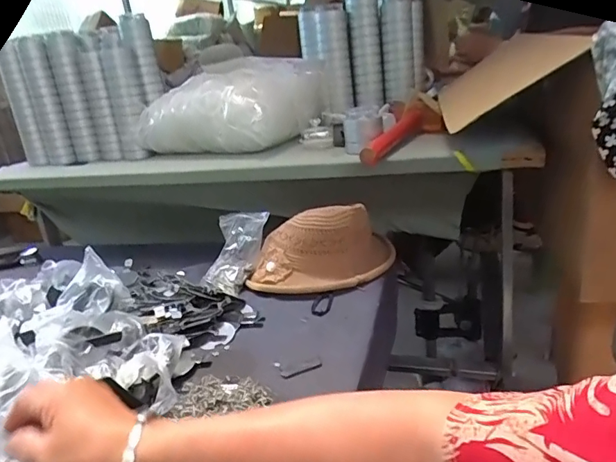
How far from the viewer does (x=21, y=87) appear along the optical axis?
101.7 cm

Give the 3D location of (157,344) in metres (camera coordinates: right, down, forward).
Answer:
(-0.186, 0.141, 0.581)

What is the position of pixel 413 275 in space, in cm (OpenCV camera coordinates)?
(39.1, 16.5, 172.8)

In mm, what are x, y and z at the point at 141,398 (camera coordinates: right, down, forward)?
(-186, 187, 521)

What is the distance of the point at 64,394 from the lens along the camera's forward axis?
0.35 metres

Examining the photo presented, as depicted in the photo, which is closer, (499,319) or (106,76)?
(106,76)

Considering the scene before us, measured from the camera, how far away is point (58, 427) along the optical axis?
1.117ft

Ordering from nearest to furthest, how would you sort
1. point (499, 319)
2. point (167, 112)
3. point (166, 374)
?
point (166, 374) → point (167, 112) → point (499, 319)

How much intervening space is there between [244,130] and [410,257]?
959 mm

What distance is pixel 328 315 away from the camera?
0.67m

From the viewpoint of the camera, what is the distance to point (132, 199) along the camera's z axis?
41.24 inches

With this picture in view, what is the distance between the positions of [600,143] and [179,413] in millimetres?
609

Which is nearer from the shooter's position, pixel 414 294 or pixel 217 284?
pixel 217 284

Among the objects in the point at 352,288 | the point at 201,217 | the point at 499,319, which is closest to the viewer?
the point at 352,288

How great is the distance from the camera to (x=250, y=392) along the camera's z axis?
1.732 ft

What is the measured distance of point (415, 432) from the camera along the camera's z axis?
0.33 metres

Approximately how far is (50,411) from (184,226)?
78.2cm

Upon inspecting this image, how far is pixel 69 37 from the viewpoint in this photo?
985mm

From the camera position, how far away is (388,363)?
1062mm

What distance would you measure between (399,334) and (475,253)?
0.48m

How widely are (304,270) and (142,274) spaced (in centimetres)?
33.1

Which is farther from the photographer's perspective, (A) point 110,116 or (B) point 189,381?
(A) point 110,116

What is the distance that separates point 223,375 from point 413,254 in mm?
1128
